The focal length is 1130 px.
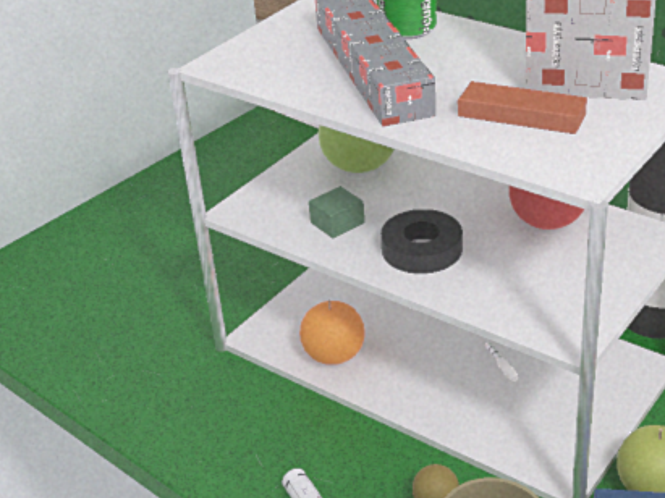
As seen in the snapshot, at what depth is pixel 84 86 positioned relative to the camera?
4.389ft

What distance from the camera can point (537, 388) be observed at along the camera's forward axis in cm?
106.2

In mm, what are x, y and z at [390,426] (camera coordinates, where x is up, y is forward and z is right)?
(-163, 1048, 54)

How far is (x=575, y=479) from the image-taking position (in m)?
0.919

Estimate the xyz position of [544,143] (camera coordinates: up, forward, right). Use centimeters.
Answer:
(7.9, 83.5, 15.8)

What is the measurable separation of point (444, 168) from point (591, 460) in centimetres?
31.1

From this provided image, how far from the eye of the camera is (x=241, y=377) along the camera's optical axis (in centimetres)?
112.0

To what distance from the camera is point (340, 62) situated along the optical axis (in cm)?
96.1

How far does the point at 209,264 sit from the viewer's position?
3.576ft

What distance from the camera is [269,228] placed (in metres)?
1.041

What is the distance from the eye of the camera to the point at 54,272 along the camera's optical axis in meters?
1.287

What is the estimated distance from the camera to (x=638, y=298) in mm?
919

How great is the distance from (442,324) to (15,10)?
570 millimetres

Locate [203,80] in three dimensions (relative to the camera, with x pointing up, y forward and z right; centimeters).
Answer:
(14.3, 95.8, -10.9)
